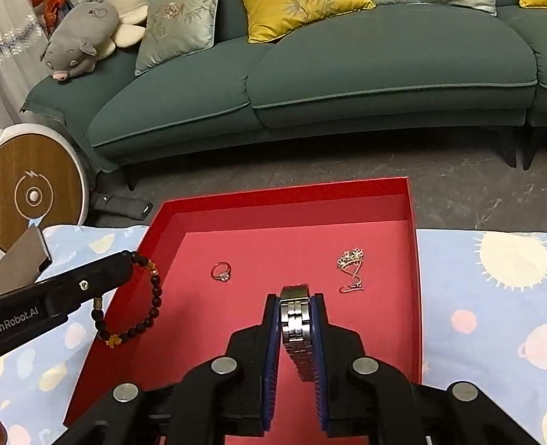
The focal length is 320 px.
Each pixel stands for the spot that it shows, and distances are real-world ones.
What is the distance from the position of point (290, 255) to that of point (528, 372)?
21.5 centimetres

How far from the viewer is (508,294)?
18.6cm

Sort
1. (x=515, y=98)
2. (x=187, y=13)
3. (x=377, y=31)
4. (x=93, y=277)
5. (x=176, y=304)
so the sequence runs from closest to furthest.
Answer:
(x=93, y=277)
(x=176, y=304)
(x=515, y=98)
(x=377, y=31)
(x=187, y=13)

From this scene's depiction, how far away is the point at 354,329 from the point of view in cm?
21.8

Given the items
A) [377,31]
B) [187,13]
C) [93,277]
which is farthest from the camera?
[187,13]

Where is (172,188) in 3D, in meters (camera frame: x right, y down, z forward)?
(-0.394, -0.132, 1.218)

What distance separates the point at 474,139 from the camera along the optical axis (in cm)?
84.7

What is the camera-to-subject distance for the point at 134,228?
39.3 cm

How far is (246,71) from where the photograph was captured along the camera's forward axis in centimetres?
78.7

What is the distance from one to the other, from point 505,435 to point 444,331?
16.4cm

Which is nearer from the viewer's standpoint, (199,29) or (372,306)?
(372,306)

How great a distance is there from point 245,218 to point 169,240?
0.282ft

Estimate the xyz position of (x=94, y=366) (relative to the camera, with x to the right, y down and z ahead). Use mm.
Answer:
(-148, 117, 216)

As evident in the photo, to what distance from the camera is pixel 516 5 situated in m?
0.656

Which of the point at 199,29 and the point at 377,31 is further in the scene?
the point at 199,29

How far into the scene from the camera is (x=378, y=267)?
24.5 cm

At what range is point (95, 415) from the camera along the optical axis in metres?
0.057

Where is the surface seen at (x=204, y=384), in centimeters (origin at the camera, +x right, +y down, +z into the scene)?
(-1.7, 3.9, 7.0)

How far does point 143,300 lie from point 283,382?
15.3 cm

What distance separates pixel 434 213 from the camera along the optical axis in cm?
73.1

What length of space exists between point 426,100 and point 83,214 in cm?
121.7

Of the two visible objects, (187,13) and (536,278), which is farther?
(187,13)

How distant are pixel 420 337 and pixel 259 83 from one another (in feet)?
2.383
